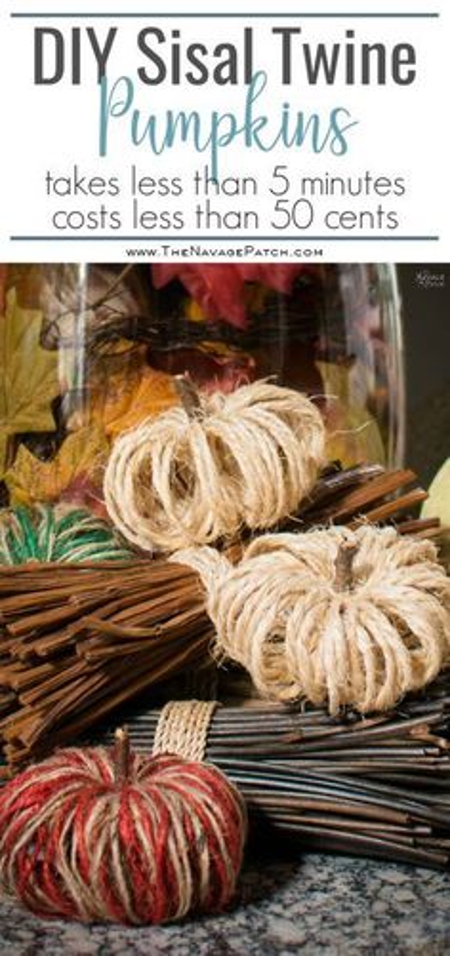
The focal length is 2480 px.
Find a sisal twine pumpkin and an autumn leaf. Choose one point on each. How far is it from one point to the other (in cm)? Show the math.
Sisal twine pumpkin: at (214, 465), depth ≈ 99.2 cm
Autumn leaf: at (225, 284), depth ≈ 115.5 cm
Offset in the image plane ≈ 8.5 cm
Depth offset = 115.5 - 99.2 = 16.3 cm
Total distance = √(offset in the image plane² + depth offset²) = √(8.5² + 16.3²) = 18.4 cm
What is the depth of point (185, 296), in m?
1.157
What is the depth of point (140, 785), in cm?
89.9
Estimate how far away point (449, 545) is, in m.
1.054
